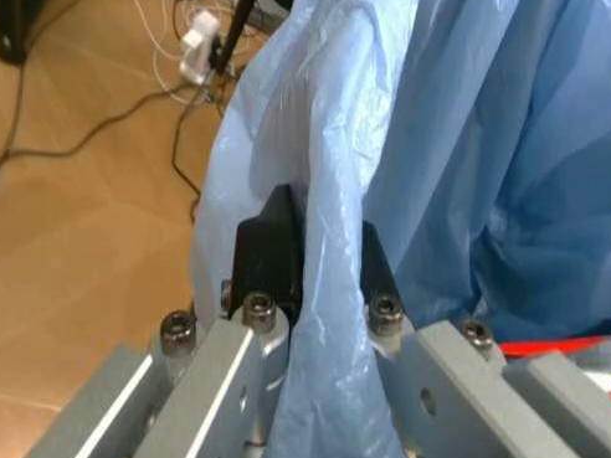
<question>Check the photo: how much farther is pixel <176, 147> than pixel <95, 190>? (in millimetres)</question>
<answer>178 millimetres</answer>
<question>How far is pixel <103, 144> from me, looking through this camera? (in millimetres)</question>
<answer>1010 millimetres</answer>
<question>Which is nearer to the camera, would you say: pixel <142, 196> or pixel <167, 6>?</question>
<answer>pixel <142, 196></answer>
<question>If I'm looking through this camera, how far away is pixel <63, 89>? (in millimetres)</question>
<answer>1029 millimetres</answer>
<question>the depth at pixel <45, 212>? (in millimetres)</question>
<answer>859 millimetres</answer>
<question>If I drew a straight line from pixel <95, 190> to pixel <45, 212>, how long would it be? (in millimetres)</question>
<answer>119 millimetres</answer>
<question>Pixel <63, 89> from pixel <142, 196>, distance? (in millimetres)</question>
<answer>330 millimetres</answer>
